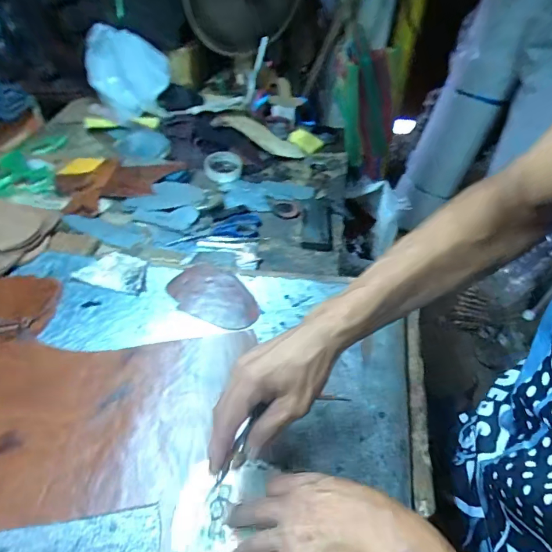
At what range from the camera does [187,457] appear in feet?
1.368

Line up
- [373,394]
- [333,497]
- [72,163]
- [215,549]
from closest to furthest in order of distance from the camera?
[333,497], [215,549], [373,394], [72,163]

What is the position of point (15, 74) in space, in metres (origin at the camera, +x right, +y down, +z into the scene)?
(-0.792, -0.615, 1.235)

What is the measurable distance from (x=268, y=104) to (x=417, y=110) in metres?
1.747

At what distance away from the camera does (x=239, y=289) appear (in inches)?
23.42

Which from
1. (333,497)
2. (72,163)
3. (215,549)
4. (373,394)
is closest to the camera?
(333,497)

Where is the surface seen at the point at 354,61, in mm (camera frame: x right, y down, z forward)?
(196, -532, 1008)

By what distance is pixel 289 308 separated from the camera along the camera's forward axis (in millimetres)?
569

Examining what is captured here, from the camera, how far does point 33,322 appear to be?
55.5cm

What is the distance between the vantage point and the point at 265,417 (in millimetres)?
344

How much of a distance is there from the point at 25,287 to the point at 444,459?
1.345 m

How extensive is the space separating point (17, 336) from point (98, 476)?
0.239 metres

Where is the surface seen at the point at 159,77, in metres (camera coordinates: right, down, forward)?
(-0.324, -0.552, 1.128)

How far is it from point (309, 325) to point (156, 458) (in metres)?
0.218

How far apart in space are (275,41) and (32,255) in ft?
3.168

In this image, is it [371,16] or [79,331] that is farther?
[371,16]

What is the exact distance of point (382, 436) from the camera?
0.430 metres

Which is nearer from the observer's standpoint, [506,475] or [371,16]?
[506,475]

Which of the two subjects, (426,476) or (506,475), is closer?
(506,475)

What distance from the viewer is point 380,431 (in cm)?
43.4

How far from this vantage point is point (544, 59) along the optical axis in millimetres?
1614

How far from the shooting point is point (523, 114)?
1.631 m

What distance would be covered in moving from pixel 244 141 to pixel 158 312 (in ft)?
2.014
